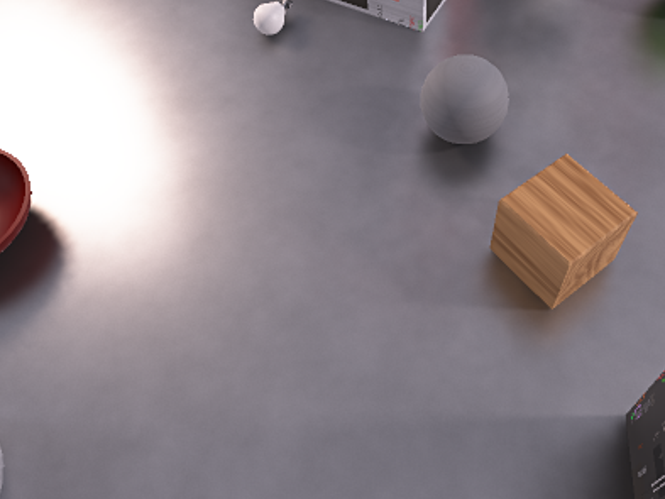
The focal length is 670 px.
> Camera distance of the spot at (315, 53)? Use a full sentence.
The spot at (315, 53) has a depth from the camera of 53 centimetres.
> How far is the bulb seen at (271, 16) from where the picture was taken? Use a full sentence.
The bulb seen at (271, 16) lies at roughly 53 centimetres from the camera.
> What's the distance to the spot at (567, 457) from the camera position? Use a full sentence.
Along the camera's viewing axis, the spot at (567, 457) is 35 centimetres out.
